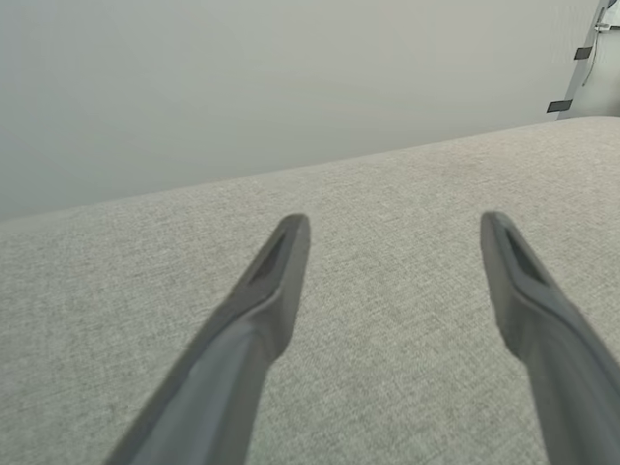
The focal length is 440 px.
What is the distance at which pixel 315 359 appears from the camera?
6.06 inches

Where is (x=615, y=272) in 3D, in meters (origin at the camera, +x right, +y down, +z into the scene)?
(0.152, 0.021, 0.197)

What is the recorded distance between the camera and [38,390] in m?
0.145

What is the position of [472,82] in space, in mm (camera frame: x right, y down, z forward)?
(236, -220, 589)

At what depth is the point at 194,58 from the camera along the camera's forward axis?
0.427 metres

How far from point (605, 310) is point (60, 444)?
20.2 cm

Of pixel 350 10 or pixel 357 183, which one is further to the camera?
pixel 350 10

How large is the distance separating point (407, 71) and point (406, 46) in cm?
3.3

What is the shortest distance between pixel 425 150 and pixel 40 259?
0.877 feet

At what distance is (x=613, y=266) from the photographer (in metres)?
0.202

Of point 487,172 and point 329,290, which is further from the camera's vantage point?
point 487,172

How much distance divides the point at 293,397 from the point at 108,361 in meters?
0.061

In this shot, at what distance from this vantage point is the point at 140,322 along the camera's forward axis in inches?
6.63

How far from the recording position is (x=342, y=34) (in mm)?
471

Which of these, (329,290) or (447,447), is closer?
(447,447)

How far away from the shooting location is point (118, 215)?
23.7 centimetres

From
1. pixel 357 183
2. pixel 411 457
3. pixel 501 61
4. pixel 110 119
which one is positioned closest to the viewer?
pixel 411 457

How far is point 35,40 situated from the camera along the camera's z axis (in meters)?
0.373

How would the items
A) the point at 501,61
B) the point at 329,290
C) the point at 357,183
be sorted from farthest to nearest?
1. the point at 501,61
2. the point at 357,183
3. the point at 329,290

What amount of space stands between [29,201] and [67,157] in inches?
2.17

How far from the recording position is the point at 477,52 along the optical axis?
1.844 ft

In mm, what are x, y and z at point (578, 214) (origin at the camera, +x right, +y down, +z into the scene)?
(164, -10, 244)

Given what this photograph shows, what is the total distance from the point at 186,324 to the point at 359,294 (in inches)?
2.61
